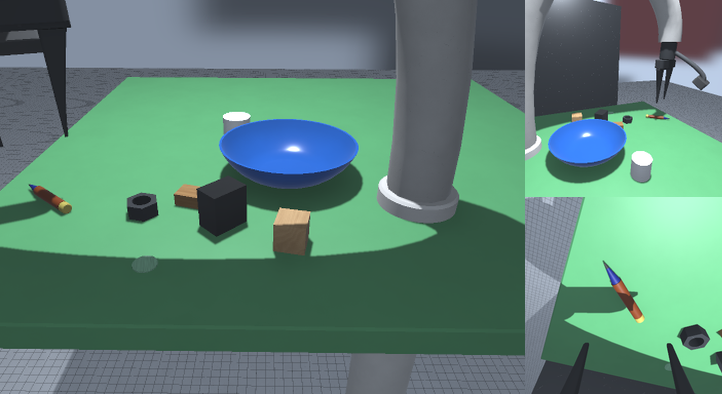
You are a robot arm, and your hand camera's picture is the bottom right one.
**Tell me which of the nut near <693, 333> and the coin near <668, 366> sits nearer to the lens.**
nut

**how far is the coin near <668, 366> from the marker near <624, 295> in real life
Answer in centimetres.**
18.6

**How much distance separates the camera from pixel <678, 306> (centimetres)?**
20.1

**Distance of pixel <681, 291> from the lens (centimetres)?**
18.7

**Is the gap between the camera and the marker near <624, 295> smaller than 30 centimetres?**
Yes.

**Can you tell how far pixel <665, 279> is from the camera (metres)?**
0.177

